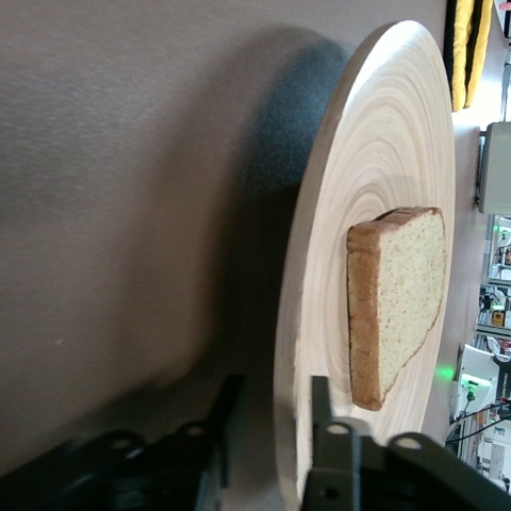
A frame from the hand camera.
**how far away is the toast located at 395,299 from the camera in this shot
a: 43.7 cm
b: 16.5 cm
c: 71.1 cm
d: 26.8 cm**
d

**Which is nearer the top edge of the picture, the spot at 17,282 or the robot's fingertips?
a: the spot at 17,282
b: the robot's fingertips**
a

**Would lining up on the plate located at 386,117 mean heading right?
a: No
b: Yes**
b

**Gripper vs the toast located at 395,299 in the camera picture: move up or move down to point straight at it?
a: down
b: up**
b

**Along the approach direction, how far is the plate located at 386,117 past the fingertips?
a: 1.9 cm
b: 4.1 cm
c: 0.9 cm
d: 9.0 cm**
d

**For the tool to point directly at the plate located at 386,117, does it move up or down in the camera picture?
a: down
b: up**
b

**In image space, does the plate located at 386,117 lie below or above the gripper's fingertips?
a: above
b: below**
a

